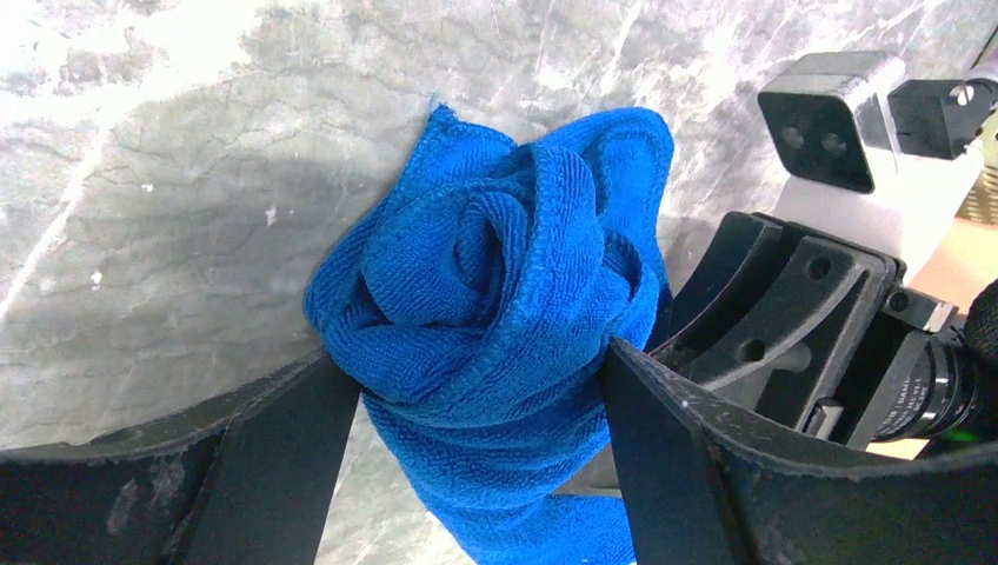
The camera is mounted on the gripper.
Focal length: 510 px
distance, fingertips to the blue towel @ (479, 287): 3 centimeters.
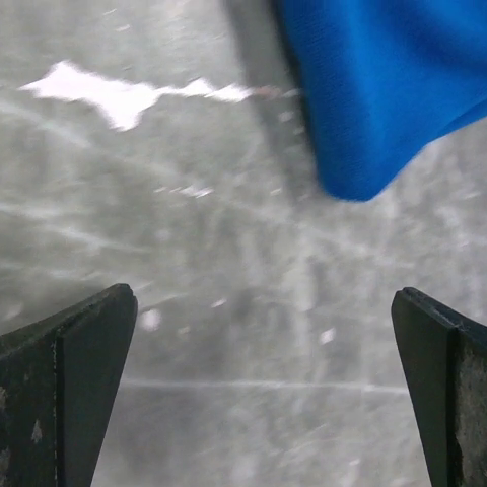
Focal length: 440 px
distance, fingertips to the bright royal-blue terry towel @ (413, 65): 12 centimeters.
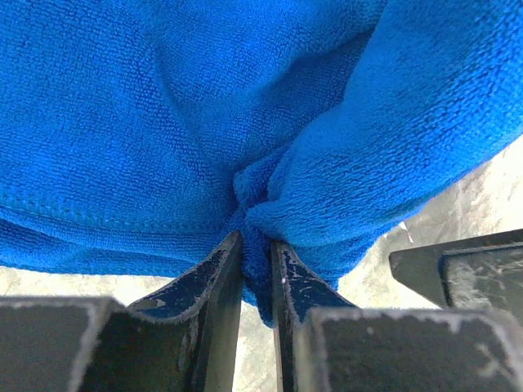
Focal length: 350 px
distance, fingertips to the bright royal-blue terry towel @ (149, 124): 6 centimeters.
